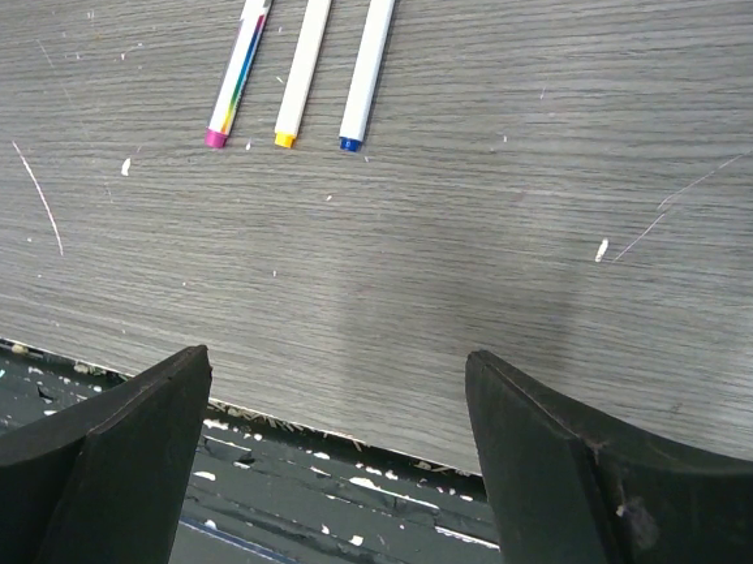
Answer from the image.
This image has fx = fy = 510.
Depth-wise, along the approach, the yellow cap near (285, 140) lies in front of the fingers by 12 cm.
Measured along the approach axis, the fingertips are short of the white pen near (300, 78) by 13 cm.
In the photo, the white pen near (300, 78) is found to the left of the gripper.
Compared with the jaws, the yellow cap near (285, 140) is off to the left.
